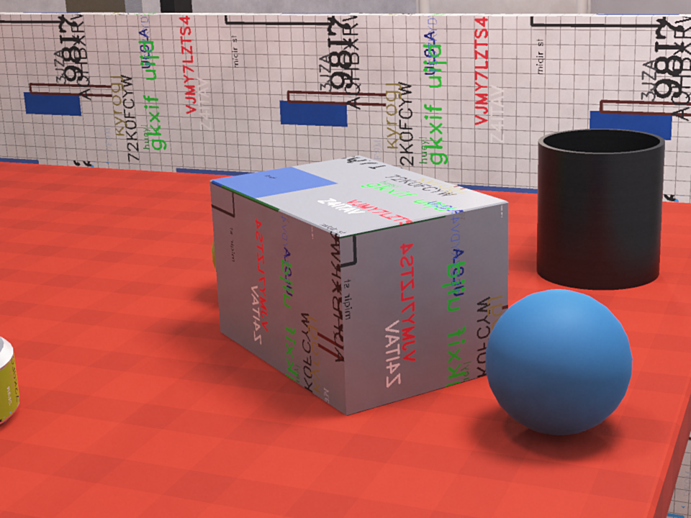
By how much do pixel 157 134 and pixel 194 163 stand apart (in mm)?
56

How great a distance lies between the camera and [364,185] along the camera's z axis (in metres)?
0.640

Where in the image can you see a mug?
(599, 208)

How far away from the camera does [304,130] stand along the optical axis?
128.7 cm

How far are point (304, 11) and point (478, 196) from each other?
3708 mm

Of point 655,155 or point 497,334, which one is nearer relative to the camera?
point 497,334

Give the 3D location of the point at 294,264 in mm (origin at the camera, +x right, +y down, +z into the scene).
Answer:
(-26, 3, 594)

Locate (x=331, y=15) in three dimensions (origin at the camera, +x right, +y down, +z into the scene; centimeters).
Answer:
(-1.5, -25.5, 123.7)

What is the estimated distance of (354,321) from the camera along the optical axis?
0.565 metres

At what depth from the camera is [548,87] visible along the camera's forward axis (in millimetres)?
1173

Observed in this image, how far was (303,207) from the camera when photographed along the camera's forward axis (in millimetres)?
599

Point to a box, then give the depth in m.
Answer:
[360, 277], 0.560 m

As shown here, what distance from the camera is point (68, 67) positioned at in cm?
137.9

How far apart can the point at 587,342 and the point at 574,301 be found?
0.022m

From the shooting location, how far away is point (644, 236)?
737 millimetres

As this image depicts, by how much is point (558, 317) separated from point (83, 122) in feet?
3.208

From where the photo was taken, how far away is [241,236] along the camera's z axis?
642 mm

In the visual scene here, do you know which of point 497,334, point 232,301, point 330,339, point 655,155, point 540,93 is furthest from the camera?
point 540,93

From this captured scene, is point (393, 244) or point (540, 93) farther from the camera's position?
point (540, 93)
